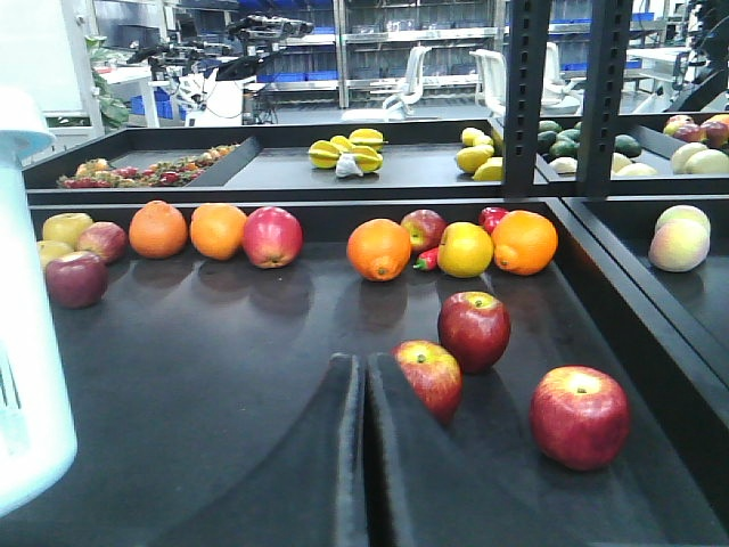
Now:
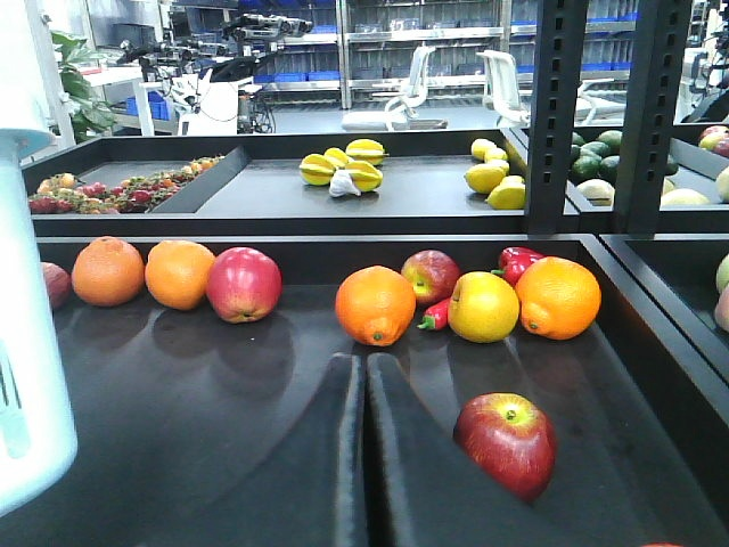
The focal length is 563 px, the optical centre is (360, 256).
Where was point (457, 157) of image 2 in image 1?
[449, 145]
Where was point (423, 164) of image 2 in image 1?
[418, 151]
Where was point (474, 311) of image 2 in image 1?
[457, 251]
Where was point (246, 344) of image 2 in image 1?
[276, 282]
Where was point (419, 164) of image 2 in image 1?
[415, 151]
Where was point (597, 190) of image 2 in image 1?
[566, 166]
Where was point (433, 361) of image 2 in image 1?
[425, 291]
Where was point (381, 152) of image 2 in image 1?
[380, 139]
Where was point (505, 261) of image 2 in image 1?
[484, 217]
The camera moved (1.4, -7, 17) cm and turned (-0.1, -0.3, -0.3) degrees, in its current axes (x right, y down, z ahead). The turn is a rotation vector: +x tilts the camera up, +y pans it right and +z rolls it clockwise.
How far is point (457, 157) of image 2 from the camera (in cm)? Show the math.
Same point in image 1: (449, 145)
Lens distortion: small
Without the rotation = (449, 145) rotated by (0.1, 0.3, 0.3) degrees = (453, 144)
Parallax in y = 144 - 157 = -13 px
Pixels from centre = 144 - 256 = -112 px
Depth = (focal length · move down - pixels from centre · move ahead) / parallax = (563 · (-7) - (-112) · 17) / (-13) = (-3941 - (-1904)) / (-13) = -2037 / (-13) = 156.7 cm
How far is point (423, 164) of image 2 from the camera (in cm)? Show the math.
Same point in image 1: (418, 151)
Lens distortion: small
Without the rotation = (418, 151) rotated by (0.1, 0.3, 0.3) degrees = (422, 150)
Parallax in y = 150 - 164 = -14 px
Pixels from centre = 150 - 256 = -106 px
Depth = (focal length · move down - pixels from centre · move ahead) / parallax = (563 · (-7) - (-106) · 17) / (-14) = (-3941 - (-1802)) / (-14) = -2139 / (-14) = 152.8 cm
